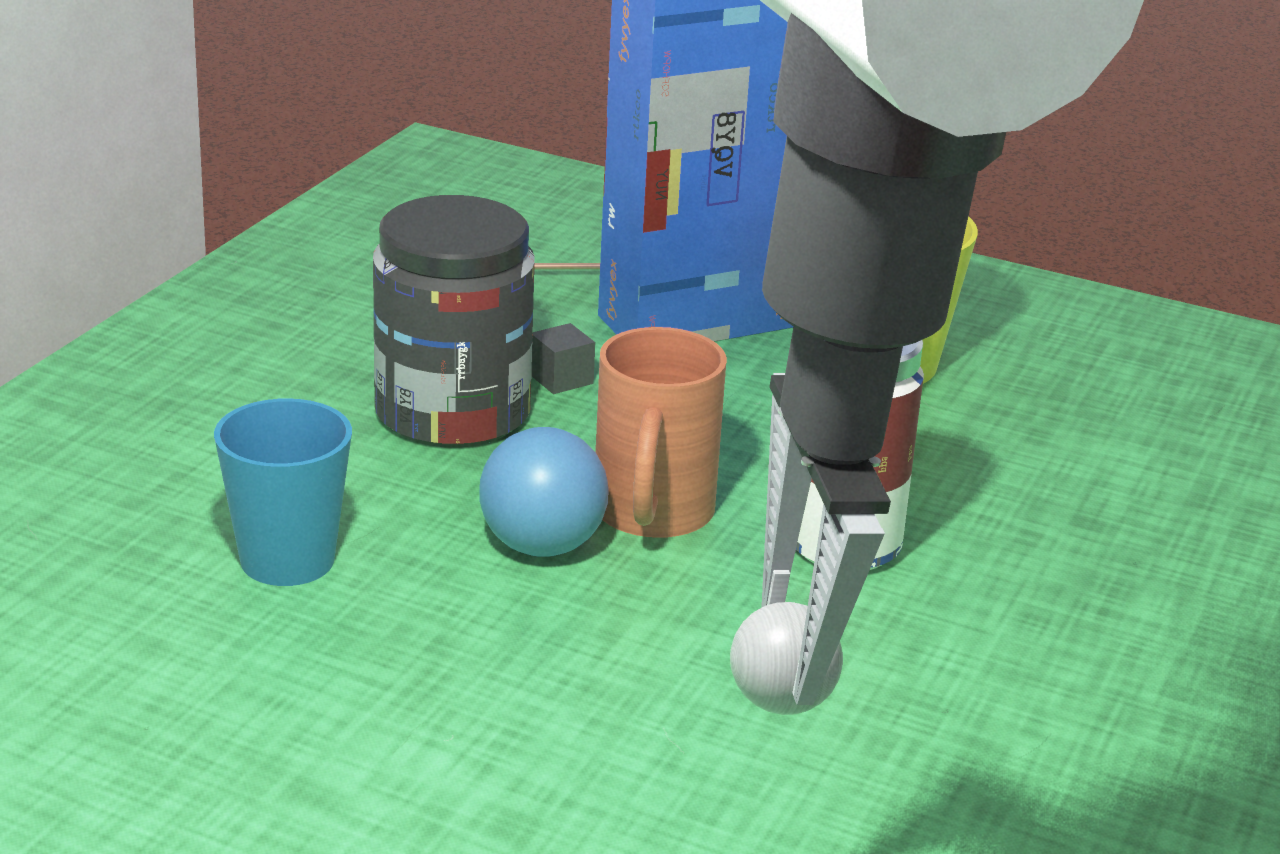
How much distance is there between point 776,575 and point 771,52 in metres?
0.525

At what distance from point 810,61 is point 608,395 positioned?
47.5cm

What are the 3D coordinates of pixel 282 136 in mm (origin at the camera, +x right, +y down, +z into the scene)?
(-626, -509, 3982)

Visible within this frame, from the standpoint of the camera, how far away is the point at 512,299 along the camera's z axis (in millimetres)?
1238

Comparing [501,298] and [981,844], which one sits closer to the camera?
[981,844]

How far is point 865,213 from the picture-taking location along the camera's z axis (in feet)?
2.412

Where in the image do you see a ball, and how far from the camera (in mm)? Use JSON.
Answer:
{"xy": [776, 658], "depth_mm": 845}

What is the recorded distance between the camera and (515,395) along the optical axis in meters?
1.272

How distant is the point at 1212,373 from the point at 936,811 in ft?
1.590

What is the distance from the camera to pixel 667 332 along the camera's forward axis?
3.979ft

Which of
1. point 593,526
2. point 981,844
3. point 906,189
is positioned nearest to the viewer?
point 906,189

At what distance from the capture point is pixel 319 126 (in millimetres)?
4029

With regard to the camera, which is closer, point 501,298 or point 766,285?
point 766,285

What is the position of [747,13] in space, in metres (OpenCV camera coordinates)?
(0.061, -0.236, 1.298)

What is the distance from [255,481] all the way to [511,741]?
18.5 centimetres

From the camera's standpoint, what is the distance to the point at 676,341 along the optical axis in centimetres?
121.5

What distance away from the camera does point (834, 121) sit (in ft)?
2.360

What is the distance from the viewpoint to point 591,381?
134.4cm
